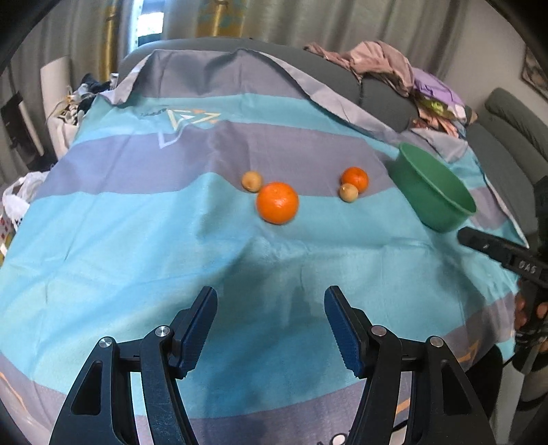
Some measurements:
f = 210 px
Question: If I'm looking through this camera, how far away is the point at (265, 111) in millimetres? Reply in plain English.
Answer: I'd say 462 mm.

Question: Is the point at (326, 237) less than 160 mm out from the lens?
Answer: No

Question: From the camera, how far is the point at (349, 257) in millimetres? Reply in plain English.
Answer: It's about 190 mm away.

Question: By how much does the camera's distance to the point at (298, 61) exceed its distance to the point at (127, 262) in millimetres? Reply in plain English.
Answer: Roughly 296 mm.

Question: From the viewpoint of this shot, is the point at (336, 163) under 100 mm away?
Answer: No

Question: Guess how far the point at (135, 350) is from the lens. Use millimetres. Reply in plain English.
Answer: Estimated at 62 mm.

Question: Length of the straight line joining the point at (265, 111) and the point at (298, 61) in millimetres? Reply in plain English.
Answer: roughly 217 mm

